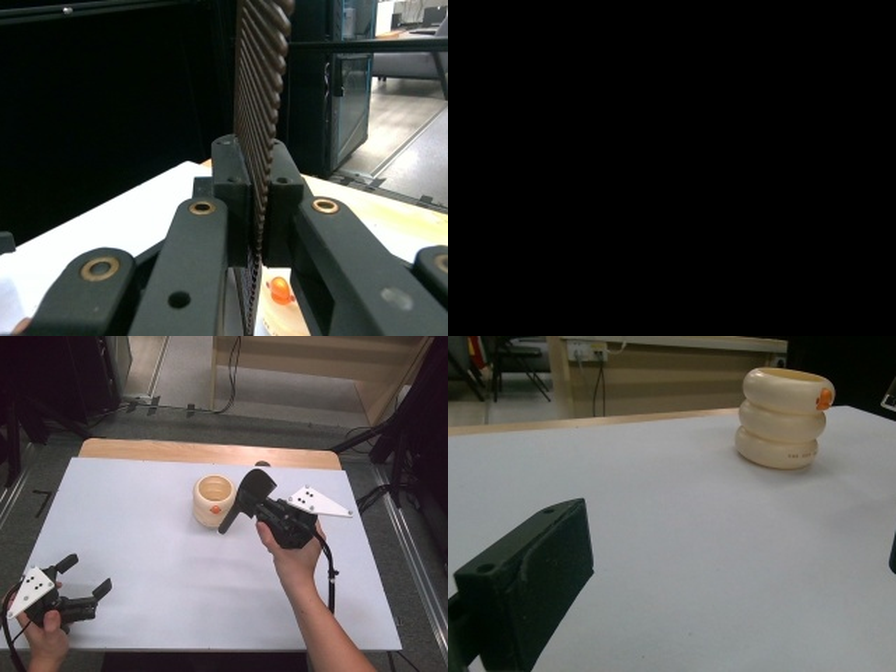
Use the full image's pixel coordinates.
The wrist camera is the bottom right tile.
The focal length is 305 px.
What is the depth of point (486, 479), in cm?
27.1
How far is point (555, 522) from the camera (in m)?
0.07
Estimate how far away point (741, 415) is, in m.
0.35
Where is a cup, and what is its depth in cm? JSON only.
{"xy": [783, 420], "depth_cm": 32.5}
